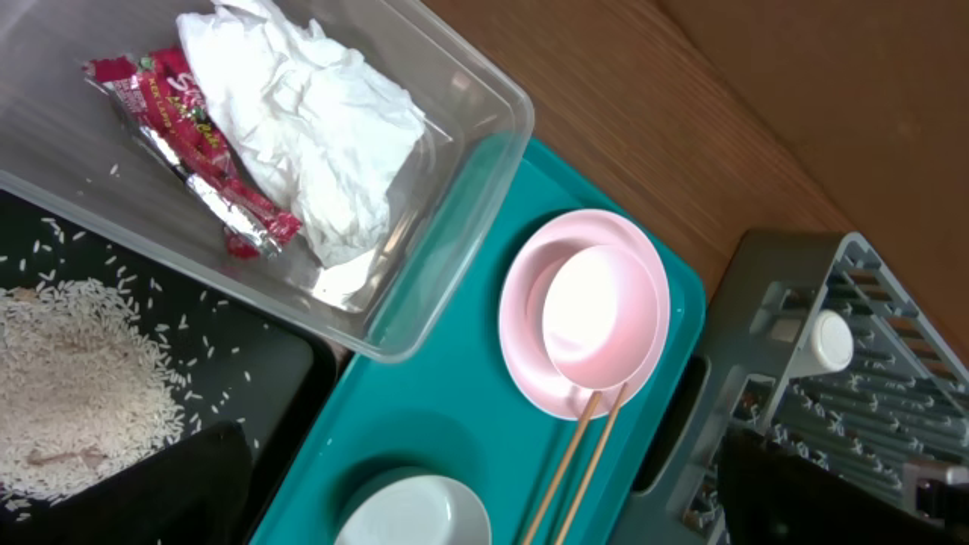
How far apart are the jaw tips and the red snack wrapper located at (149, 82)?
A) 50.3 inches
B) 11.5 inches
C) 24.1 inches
B) 11.5 inches
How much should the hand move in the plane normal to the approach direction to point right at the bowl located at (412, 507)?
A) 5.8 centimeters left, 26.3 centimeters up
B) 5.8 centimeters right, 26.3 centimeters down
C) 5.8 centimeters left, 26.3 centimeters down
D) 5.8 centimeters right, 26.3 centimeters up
C) 5.8 centimeters left, 26.3 centimeters down
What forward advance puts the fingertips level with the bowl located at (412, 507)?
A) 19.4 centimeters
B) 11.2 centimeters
A) 19.4 centimeters
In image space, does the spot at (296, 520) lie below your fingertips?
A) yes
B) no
A) yes
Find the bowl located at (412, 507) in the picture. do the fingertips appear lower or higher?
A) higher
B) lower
A) higher
